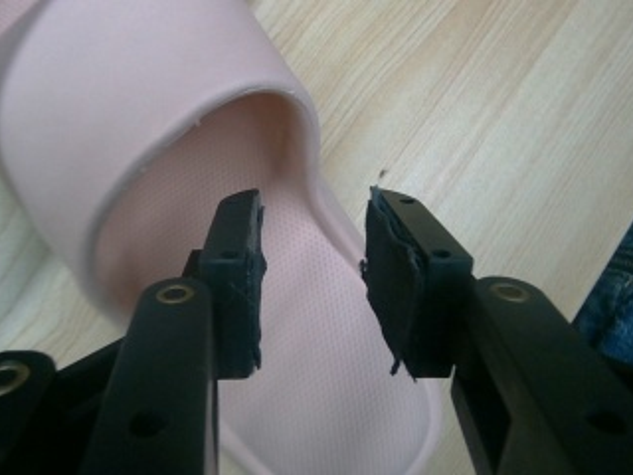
Q1. Of the two, the strap @ (125, 109) and the spot at pixel (467, 137), which one is farther back?
a. the spot at pixel (467, 137)
b. the strap @ (125, 109)
A1. a

Q2. Of the two, the spot at pixel (198, 430) and the spot at pixel (374, 80), which one is farther back?
a. the spot at pixel (374, 80)
b. the spot at pixel (198, 430)
A2. a

Q3. Is the gap between the camera and the spot at pixel (426, 181) smaller than 10 inches?
a. No
b. Yes
A3. b

